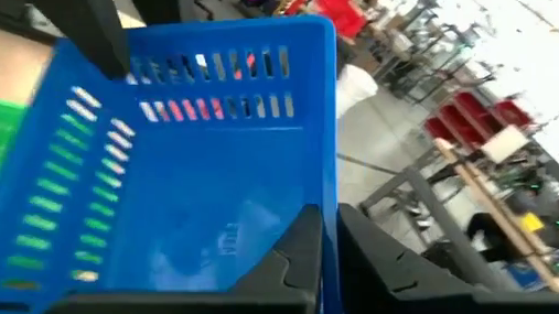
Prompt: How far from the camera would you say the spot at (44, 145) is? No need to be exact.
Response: 0.13 m

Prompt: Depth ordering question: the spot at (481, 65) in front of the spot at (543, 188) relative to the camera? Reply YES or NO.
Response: NO

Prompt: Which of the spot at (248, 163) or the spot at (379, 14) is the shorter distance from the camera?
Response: The spot at (248, 163)

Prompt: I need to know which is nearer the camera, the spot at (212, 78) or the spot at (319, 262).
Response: The spot at (319, 262)

